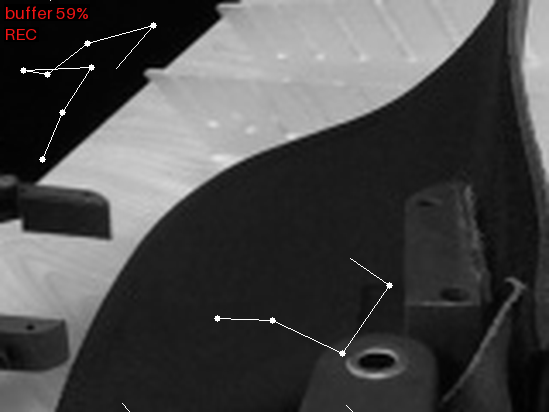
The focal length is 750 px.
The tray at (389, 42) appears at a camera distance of 394 mm.
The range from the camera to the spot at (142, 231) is 482 mm.
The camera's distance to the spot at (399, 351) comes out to 76 mm.
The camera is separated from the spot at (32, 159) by 1105 mm.
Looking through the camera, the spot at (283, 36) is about 466 mm away.
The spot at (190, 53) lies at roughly 669 mm from the camera.
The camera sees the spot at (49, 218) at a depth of 353 mm.
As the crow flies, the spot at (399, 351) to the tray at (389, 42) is 338 mm.
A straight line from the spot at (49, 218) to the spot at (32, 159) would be 787 mm long.
